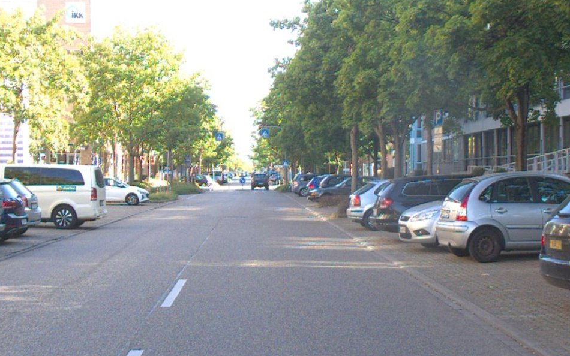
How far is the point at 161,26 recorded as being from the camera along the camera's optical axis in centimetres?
5773

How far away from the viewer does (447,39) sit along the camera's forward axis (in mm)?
18983

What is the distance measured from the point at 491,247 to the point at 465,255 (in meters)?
0.96

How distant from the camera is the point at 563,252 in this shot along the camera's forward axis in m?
10.6

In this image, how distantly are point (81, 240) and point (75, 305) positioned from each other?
1238 cm

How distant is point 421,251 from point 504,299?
729cm

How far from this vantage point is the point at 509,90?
36.0 meters

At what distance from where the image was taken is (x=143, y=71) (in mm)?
56161

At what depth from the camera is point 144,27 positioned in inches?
2273

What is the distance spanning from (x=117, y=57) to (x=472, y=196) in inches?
1704

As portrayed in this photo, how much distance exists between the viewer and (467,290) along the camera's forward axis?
507 inches

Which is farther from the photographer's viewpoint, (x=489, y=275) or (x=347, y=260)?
(x=347, y=260)

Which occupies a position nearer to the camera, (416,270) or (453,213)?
(416,270)

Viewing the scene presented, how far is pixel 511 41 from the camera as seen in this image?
23157 millimetres

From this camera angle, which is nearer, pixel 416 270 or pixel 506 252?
pixel 416 270

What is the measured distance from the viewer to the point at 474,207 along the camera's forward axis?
17147 mm

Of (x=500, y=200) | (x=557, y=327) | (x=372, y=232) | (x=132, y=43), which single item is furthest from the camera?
(x=132, y=43)

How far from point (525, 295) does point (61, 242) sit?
1390 cm

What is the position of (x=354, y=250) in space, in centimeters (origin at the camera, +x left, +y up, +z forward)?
(-145, -143, 2014)

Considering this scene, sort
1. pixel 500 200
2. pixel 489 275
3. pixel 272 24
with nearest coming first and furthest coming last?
pixel 489 275, pixel 500 200, pixel 272 24

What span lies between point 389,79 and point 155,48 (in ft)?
96.5

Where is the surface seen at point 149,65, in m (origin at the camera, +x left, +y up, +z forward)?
(8.03, 6.41, 57.43)

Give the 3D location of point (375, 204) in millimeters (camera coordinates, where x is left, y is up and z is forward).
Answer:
(-2163, -610, 23018)
